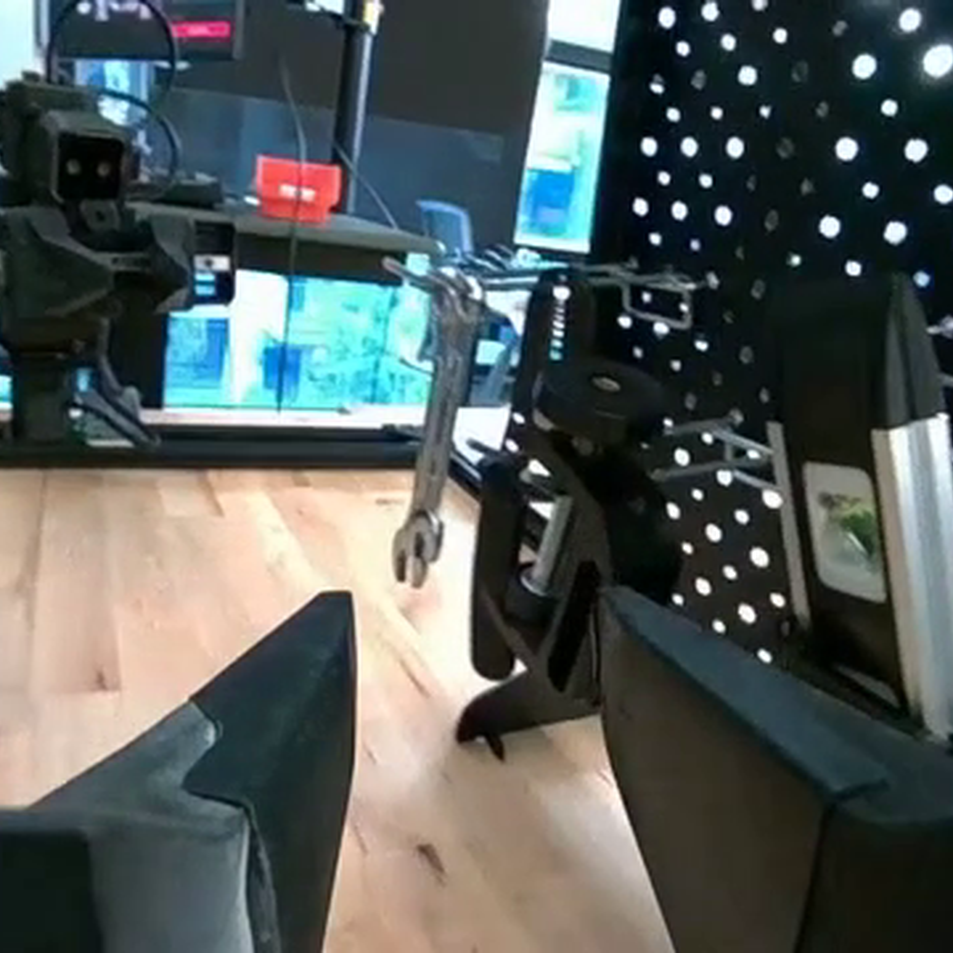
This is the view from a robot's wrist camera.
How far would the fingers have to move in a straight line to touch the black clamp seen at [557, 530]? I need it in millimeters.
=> 171 millimeters
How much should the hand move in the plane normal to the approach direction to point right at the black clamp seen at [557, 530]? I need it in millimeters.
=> 40 millimeters to the right, 56 millimeters down
